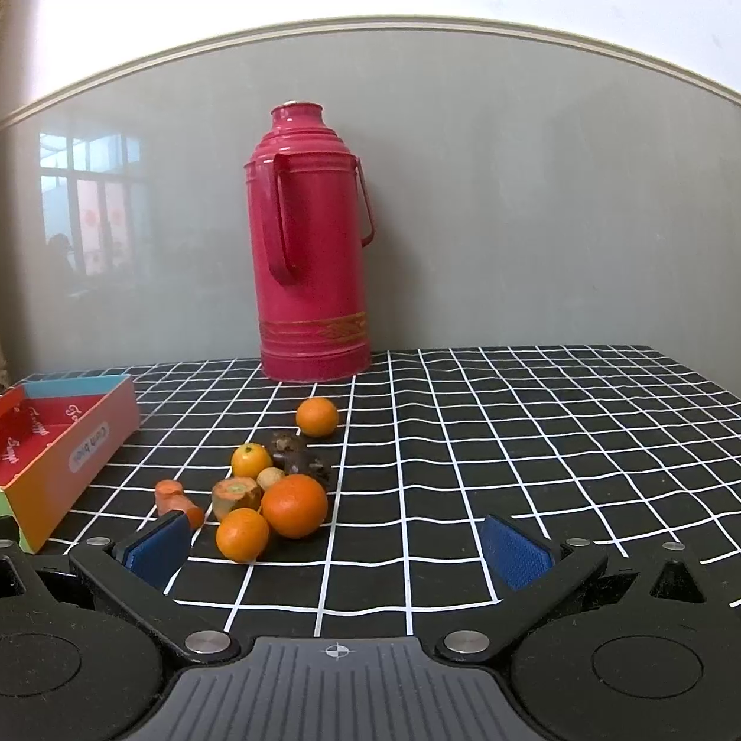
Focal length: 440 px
Before I do anything, I need to know how wide the orange fruit at (296, 502) is.
=> It measures about 3.8cm.
